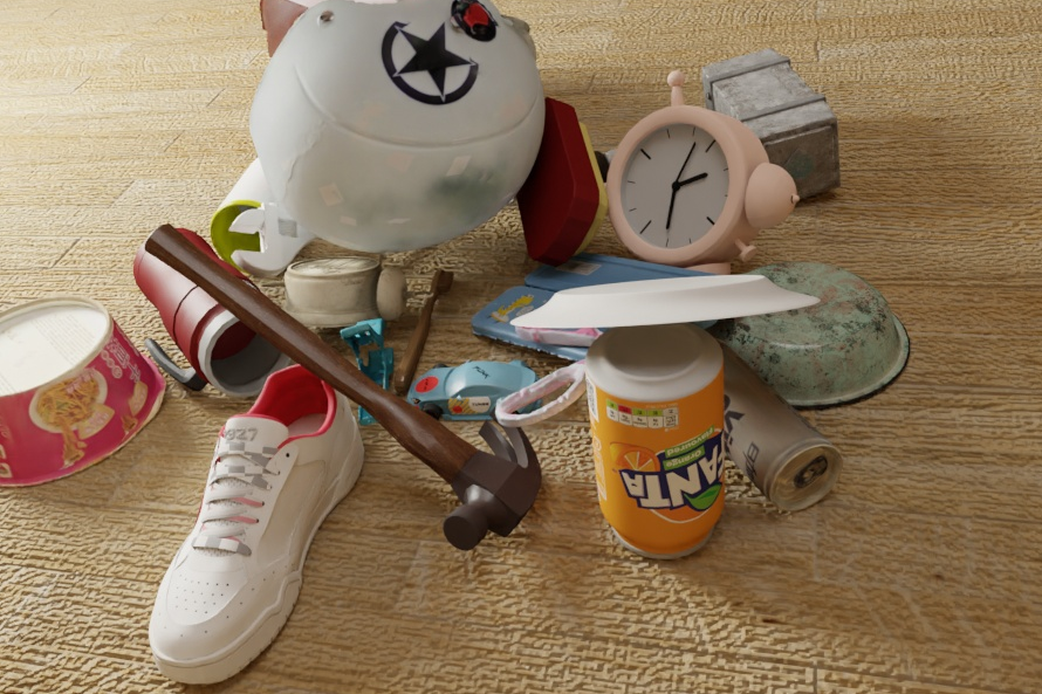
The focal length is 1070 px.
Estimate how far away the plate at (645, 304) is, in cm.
67.5
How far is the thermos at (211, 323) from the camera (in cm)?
92.7
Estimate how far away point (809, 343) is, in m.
0.79
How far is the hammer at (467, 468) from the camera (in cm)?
73.7
